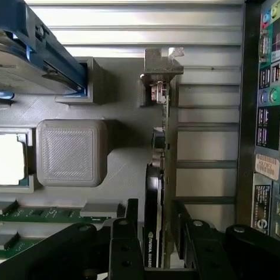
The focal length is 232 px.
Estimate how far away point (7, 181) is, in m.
0.227
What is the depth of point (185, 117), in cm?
24.1
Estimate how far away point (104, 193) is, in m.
0.241
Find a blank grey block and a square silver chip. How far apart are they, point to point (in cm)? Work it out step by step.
Blank grey block: pixel (71, 152), depth ~ 9.5 cm
Square silver chip: pixel (4, 160), depth ~ 22.4 cm
Gap across the image ~ 10.4 cm
Depth gap = 22.4 - 9.5 = 12.9 cm
Total distance = sqrt(gap across the image**2 + depth gap**2) = sqrt(10.4**2 + 12.9**2) = 16.6 cm
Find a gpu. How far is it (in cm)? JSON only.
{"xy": [154, 186], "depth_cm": 16.4}
